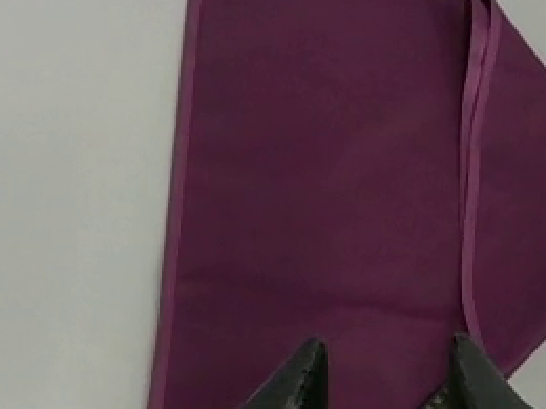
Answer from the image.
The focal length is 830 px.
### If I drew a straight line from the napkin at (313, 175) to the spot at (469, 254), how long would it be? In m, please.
About 0.111 m

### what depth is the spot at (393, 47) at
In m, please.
About 0.539 m

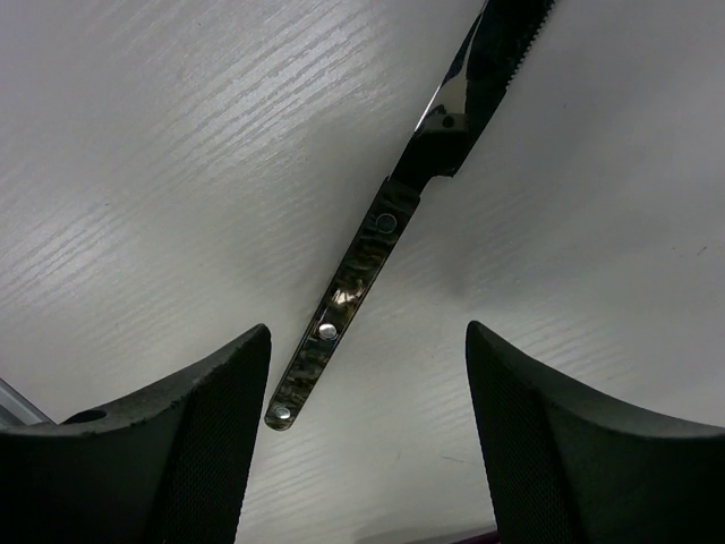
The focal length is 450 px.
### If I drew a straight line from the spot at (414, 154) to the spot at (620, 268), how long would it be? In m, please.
About 0.079 m

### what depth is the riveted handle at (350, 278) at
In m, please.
About 0.151 m

